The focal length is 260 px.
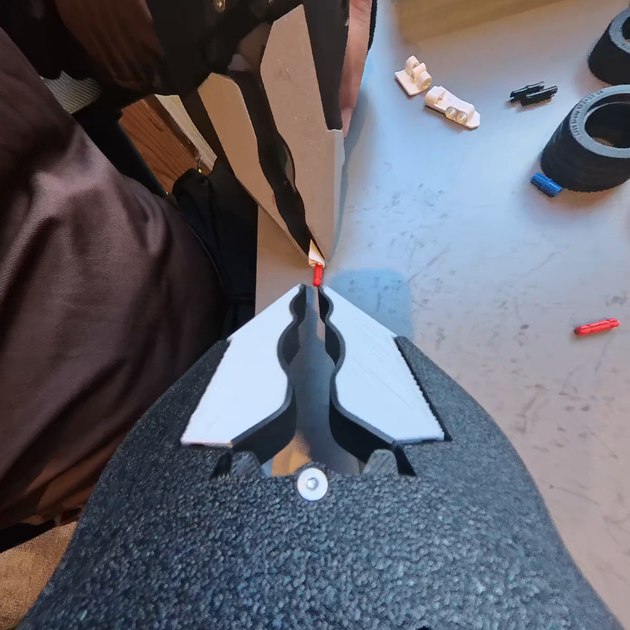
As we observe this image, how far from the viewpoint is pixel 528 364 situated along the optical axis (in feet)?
0.417

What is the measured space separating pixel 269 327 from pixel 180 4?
0.471 ft

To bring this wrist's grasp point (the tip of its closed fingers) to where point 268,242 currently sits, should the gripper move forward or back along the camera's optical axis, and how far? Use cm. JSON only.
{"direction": "forward", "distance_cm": 2.6}

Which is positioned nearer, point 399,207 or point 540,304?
point 540,304

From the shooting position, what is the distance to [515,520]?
0.165 feet

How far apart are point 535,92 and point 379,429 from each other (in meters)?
0.214

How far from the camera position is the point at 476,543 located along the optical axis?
0.044 metres

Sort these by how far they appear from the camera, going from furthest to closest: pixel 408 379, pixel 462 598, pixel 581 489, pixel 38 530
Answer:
1. pixel 38 530
2. pixel 581 489
3. pixel 408 379
4. pixel 462 598

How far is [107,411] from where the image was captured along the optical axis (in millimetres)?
196

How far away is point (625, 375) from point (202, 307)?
0.288m

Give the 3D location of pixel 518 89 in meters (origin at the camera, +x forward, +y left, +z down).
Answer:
(0.163, -0.126, -0.139)

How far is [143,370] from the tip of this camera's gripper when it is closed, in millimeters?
159

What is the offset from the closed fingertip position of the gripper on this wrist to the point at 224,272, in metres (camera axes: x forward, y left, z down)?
(0.140, 0.100, -0.033)

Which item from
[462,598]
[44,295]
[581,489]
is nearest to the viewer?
[462,598]

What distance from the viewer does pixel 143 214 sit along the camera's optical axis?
0.789 feet

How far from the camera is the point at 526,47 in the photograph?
0.552ft

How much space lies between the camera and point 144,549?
1.70 inches

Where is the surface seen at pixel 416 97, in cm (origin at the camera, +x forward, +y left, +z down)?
(17.9, -6.9, -14.8)

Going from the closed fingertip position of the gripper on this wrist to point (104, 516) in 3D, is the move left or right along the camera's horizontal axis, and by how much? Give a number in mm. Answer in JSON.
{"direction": "left", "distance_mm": 40}

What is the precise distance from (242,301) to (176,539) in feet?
0.823

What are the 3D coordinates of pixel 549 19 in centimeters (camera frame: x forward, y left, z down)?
(16.9, -15.0, -18.9)

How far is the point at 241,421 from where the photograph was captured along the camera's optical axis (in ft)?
0.222

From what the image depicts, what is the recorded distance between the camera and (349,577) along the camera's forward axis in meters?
0.041

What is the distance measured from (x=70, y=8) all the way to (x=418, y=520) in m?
0.391

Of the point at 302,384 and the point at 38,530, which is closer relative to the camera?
the point at 302,384

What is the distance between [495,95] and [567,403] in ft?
0.601
